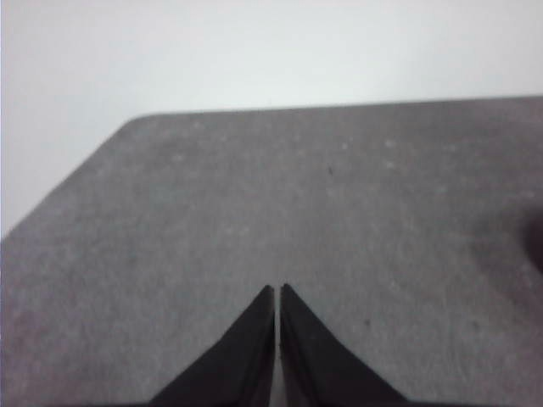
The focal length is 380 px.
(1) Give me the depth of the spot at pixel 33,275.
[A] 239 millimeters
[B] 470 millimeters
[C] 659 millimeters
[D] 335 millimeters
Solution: [D]
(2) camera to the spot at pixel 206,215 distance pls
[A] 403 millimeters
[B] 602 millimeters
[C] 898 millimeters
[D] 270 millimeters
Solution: [A]
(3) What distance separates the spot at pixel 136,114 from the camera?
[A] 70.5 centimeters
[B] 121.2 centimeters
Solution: [A]
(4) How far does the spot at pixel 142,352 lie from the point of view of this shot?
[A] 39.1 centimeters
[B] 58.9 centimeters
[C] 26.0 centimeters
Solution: [C]
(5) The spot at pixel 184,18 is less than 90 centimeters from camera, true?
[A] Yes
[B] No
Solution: [A]
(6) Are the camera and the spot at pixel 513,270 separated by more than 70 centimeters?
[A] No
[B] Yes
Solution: [A]
